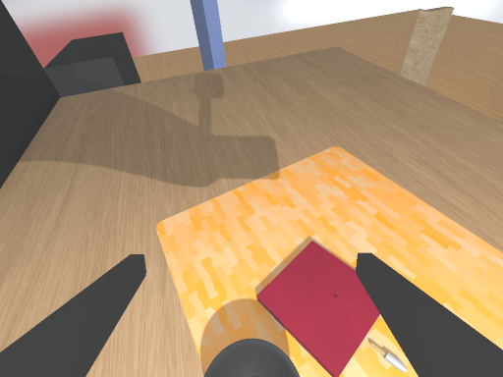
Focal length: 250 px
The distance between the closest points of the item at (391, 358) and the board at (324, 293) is 0.7 cm.
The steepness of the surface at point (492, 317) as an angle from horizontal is 0 deg.
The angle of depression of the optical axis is 43 deg.
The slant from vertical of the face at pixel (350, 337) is 90 deg.
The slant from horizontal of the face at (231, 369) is 57 deg.
